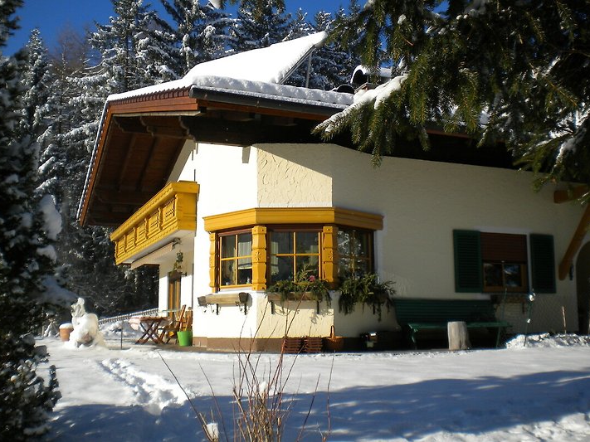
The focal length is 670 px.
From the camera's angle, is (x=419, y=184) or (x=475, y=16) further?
(x=419, y=184)

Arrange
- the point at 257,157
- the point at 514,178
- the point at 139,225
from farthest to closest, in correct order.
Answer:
the point at 139,225
the point at 514,178
the point at 257,157

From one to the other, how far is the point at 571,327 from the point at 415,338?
160 inches

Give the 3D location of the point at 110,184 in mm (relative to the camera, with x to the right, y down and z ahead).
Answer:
(-4903, -972, 17825)

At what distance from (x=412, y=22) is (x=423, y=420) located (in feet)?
9.72

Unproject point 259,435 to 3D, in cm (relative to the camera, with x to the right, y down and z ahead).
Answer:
(-18, 110, 343)

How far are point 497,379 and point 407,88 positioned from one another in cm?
373

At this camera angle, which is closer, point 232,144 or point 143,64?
point 232,144

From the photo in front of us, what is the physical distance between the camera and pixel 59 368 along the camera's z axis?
860 cm

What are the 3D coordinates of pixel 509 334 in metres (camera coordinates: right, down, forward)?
(4.02, 2.14, 12.60)

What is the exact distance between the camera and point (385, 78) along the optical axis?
12056 mm

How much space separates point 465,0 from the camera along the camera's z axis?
190 inches

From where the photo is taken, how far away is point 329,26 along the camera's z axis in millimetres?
5121

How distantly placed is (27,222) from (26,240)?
0.39 ft

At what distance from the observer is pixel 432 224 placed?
40.7 feet

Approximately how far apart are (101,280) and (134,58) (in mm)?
10285

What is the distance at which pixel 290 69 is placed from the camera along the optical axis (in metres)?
13.0

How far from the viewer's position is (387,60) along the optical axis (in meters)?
5.04

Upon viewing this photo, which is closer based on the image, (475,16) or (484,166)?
(475,16)

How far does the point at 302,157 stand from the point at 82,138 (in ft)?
73.9

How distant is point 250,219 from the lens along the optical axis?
1113 centimetres

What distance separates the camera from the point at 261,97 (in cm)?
1004

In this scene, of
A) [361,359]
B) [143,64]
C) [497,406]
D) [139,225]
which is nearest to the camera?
[497,406]
